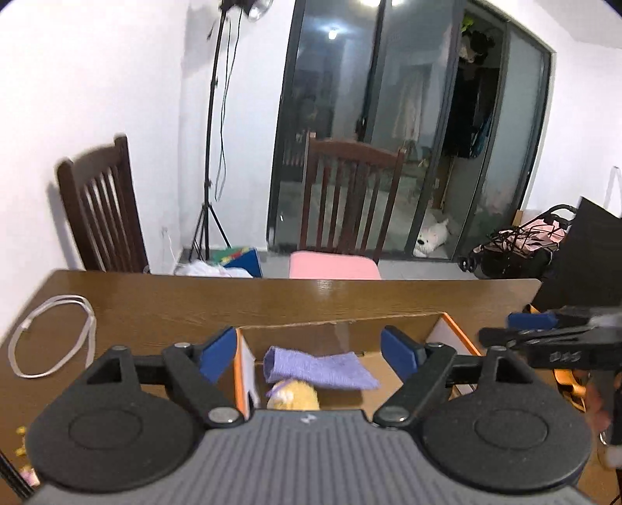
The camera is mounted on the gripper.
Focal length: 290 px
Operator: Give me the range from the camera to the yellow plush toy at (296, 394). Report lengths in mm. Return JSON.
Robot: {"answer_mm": 303}
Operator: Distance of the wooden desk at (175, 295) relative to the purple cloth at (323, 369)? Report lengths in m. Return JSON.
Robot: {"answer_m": 0.311}
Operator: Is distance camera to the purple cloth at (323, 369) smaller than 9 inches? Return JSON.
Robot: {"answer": false}
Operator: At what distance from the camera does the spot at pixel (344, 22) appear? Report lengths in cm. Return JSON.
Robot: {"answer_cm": 142.3}
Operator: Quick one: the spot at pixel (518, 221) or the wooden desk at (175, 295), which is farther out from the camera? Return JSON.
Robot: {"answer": "spot at pixel (518, 221)"}
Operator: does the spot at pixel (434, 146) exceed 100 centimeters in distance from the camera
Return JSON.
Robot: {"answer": true}
